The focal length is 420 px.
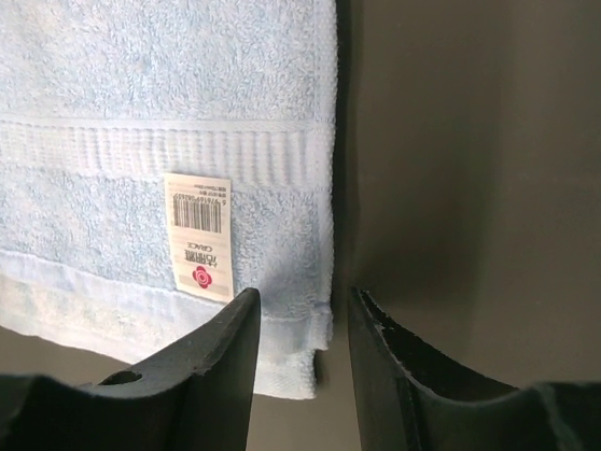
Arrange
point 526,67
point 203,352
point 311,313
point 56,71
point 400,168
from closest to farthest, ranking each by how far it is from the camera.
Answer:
point 203,352 → point 526,67 → point 400,168 → point 311,313 → point 56,71

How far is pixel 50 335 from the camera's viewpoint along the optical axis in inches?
9.03

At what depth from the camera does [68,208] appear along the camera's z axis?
0.639ft

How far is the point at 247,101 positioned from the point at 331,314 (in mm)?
81

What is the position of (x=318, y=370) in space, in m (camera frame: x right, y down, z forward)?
(0.007, 0.057, 0.163)

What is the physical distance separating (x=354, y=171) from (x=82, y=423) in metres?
0.11

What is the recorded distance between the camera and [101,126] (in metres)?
0.17

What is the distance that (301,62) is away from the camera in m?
0.13

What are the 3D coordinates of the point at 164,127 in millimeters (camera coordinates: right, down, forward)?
(-51, -37, 161)

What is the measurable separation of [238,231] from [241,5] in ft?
0.25

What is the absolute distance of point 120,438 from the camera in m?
0.05

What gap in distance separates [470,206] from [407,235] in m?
0.02

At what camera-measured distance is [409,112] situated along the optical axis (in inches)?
4.93

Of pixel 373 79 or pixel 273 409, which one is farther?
pixel 273 409

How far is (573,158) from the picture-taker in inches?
4.33

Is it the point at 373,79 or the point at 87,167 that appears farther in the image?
the point at 87,167

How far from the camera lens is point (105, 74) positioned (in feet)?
0.55

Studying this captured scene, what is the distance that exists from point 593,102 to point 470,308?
0.07 metres

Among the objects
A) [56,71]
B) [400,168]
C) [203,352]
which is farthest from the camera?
[56,71]

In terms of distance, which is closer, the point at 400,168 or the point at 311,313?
the point at 400,168

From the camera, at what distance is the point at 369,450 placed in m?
0.10

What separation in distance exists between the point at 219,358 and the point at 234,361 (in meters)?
0.01

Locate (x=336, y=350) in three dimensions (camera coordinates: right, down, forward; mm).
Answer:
(14, 47, 157)
